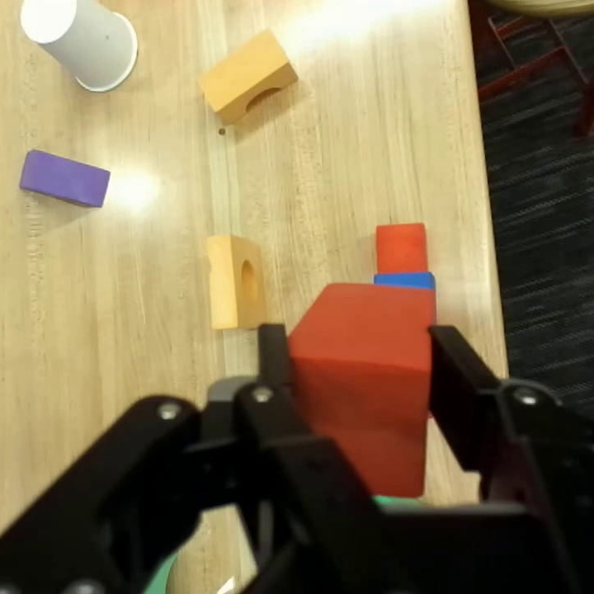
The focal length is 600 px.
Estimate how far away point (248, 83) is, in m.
0.513
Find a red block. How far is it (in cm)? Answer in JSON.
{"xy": [361, 388], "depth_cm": 14.4}
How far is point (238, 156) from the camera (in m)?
0.557
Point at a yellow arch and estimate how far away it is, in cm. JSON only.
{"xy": [247, 75], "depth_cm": 51.5}
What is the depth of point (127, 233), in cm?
59.4
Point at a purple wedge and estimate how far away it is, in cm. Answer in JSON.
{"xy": [65, 176], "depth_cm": 58.0}
